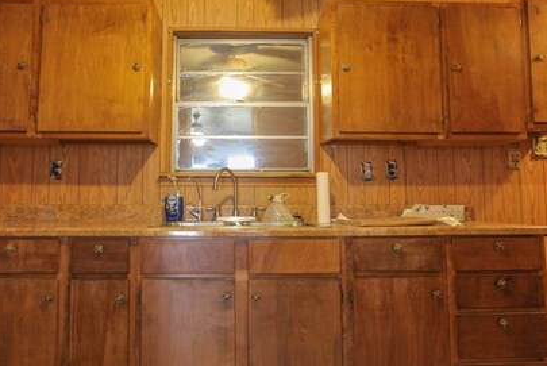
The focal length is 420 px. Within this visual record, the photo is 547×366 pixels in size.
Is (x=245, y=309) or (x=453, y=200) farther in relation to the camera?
(x=453, y=200)

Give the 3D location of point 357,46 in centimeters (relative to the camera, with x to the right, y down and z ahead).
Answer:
(45, -76, 234)

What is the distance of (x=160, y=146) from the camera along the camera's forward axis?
8.12 feet

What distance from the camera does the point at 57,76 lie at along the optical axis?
212 cm

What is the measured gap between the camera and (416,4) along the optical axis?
2.39m

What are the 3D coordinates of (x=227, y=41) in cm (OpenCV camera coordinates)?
(-30, -90, 260)

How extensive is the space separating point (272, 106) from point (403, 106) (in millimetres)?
764

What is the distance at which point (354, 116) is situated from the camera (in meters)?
2.33

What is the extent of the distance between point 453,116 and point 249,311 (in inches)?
60.1

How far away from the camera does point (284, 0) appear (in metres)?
2.60

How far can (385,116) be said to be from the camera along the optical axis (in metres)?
2.35

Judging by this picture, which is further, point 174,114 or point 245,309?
point 174,114

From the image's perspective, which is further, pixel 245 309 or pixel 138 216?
pixel 138 216

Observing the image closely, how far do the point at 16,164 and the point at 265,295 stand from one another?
66.3 inches

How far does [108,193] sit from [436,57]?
80.3 inches

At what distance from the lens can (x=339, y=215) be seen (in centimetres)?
250

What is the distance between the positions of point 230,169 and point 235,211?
26 cm

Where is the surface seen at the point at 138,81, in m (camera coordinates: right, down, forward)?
(-0.73, -0.55, 2.17)

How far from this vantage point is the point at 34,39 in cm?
211

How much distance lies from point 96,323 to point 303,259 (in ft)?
3.14

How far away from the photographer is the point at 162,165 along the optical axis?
8.10 ft
